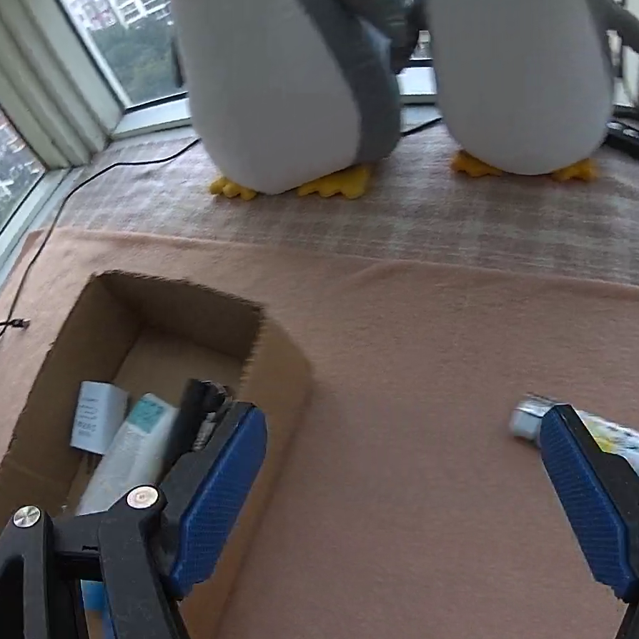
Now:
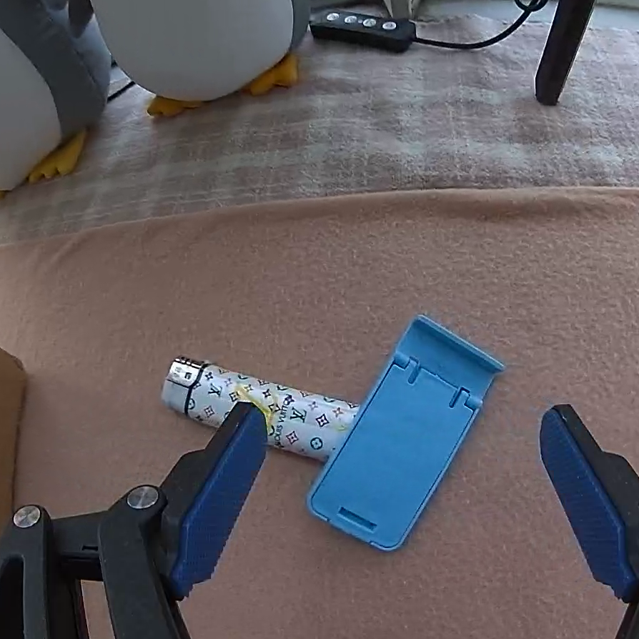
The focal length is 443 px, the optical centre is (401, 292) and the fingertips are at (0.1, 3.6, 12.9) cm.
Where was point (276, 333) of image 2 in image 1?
[607, 384]
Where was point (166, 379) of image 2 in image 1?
[517, 410]
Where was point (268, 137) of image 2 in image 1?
[581, 223]
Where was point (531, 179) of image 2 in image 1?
out of view
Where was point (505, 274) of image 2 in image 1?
out of view
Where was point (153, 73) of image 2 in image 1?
[477, 136]
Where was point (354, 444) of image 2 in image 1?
out of view
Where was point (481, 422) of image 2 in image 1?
out of view
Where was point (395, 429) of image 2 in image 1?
out of view
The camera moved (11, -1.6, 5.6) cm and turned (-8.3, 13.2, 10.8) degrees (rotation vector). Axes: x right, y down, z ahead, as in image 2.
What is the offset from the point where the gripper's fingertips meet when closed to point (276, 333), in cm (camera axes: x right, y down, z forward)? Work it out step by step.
In image 1: (607, 384)
Lens distortion: too large to triangulate
Depth: about 17.2 cm
Right of the camera: about -5.0 cm
Down from the camera: about 1.7 cm
Offset = (right, down, depth) - fingertips = (-5.0, 1.7, 17.2) - (0.1, 3.6, 12.9) = (-5.1, -1.9, 4.3) cm
Would the fingertips close on that exact spot? no
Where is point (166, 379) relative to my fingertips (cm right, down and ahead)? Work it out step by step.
In image 1: (517, 410)
Lens distortion: too large to triangulate
Depth: about 15.7 cm
Right of the camera: about -9.4 cm
Down from the camera: about 3.5 cm
Offset = (right, down, depth) - fingertips = (-9.4, 3.5, 15.7) - (0.1, 3.6, 12.9) = (-9.5, -0.1, 2.8) cm
Would the fingertips close on that exact spot? no
